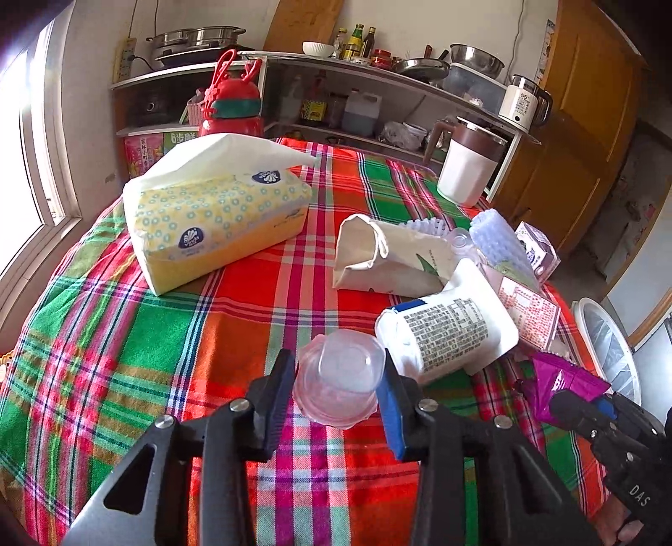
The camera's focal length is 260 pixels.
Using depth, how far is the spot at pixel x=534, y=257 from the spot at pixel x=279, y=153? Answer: The actual distance between the spot at pixel x=534, y=257 and the spot at pixel x=279, y=153 is close to 30.0 cm.
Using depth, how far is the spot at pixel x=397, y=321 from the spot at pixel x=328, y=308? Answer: The actual distance between the spot at pixel x=397, y=321 and the spot at pixel x=328, y=308 is close to 6.3 cm.
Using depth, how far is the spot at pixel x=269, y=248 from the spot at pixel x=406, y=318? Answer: The actual distance between the spot at pixel x=269, y=248 and the spot at pixel x=406, y=318 is close to 12.9 cm.
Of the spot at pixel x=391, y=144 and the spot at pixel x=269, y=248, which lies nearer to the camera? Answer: Checking the spot at pixel x=391, y=144 against the spot at pixel x=269, y=248, the one with less depth is the spot at pixel x=269, y=248.
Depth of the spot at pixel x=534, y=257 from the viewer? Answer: The spot at pixel x=534, y=257 has a depth from the camera of 24.2 cm.
